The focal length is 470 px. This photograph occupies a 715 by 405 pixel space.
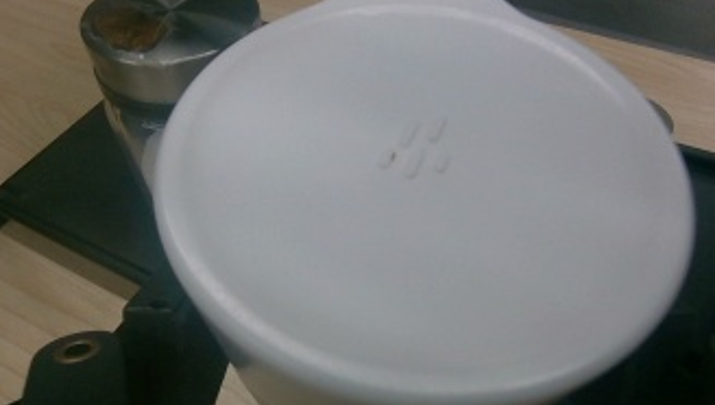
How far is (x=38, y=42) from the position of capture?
12.84 inches

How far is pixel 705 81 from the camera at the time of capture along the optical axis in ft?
1.054

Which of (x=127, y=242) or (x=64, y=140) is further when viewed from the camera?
(x=64, y=140)

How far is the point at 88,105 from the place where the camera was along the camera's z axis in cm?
28.7

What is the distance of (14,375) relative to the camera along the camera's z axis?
18.2 centimetres

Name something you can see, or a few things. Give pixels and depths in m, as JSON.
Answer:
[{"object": "metal lid", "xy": [171, 16], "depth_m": 0.135}]

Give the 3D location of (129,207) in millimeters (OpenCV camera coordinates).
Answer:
(-108, 3, 219)

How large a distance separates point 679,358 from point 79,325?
211 millimetres

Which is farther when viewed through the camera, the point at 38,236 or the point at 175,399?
the point at 38,236

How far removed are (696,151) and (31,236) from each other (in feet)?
1.111

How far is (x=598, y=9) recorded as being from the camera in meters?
1.572

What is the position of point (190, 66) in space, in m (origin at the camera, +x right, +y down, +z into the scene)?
(-0.045, -0.036, 0.126)

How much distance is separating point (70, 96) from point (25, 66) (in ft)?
0.173

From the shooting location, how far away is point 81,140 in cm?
24.8

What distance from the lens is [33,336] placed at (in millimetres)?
193

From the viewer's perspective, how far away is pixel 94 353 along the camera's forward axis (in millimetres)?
64

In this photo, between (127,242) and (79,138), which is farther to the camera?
(79,138)
